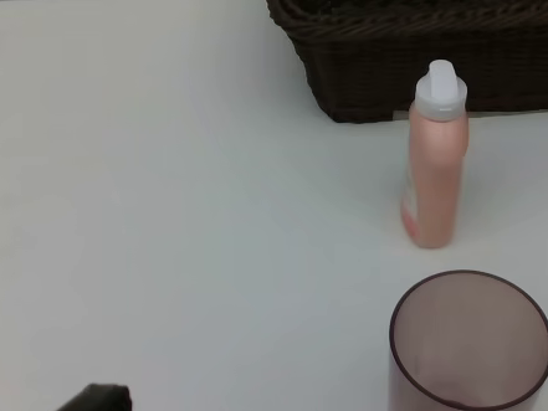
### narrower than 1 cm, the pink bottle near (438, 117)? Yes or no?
No.

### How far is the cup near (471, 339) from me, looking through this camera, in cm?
36.9 cm.

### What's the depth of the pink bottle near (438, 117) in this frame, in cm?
40.7 cm.

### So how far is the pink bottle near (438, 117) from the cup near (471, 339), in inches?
4.8 in.

